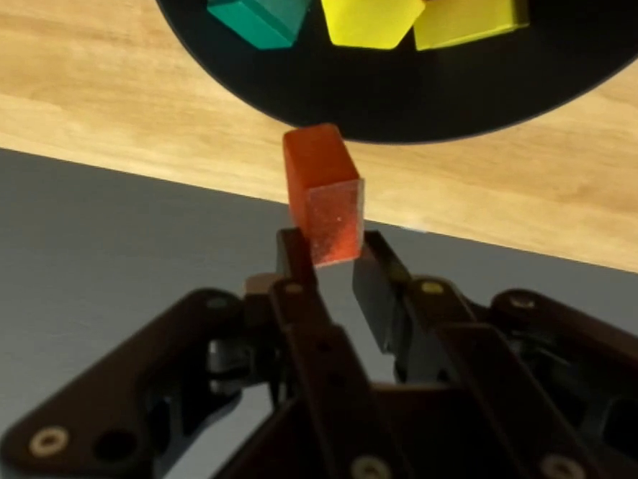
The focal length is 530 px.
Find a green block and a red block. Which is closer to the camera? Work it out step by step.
Green block: at (261, 3), depth ≈ 20.2 cm
Red block: at (322, 155), depth ≈ 15.1 cm
Compare the depths: 15.1 < 20.2
Answer: red block
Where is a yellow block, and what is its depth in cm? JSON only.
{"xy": [371, 8], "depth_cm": 20.4}
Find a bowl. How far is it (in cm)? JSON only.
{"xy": [392, 108], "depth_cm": 23.9}
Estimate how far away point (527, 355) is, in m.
0.12
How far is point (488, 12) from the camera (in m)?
0.20
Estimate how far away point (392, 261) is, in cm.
14.4
